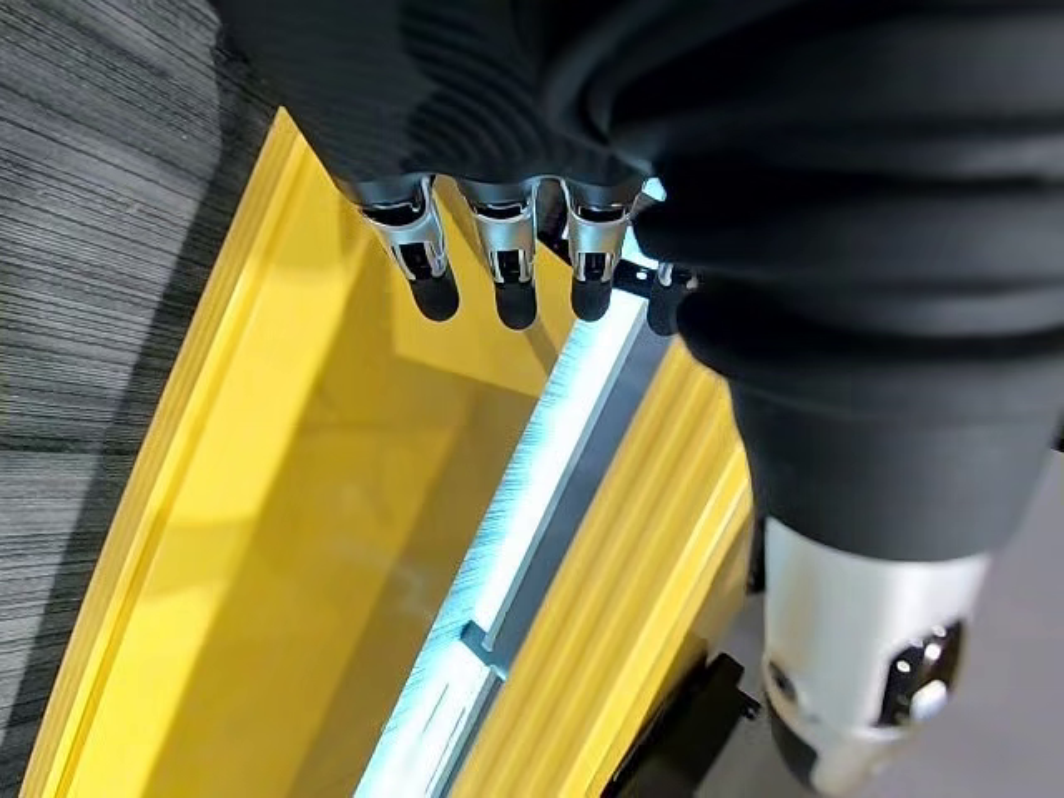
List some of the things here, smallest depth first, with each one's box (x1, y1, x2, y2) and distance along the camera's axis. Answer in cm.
1. black plastic part: [765, 700, 818, 790]; 7.2 cm
2. black plastic part: [409, 268, 459, 323]; 18.2 cm
3. black plastic part: [494, 281, 537, 331]; 19.5 cm
4. black plastic part: [570, 278, 612, 321]; 19.8 cm

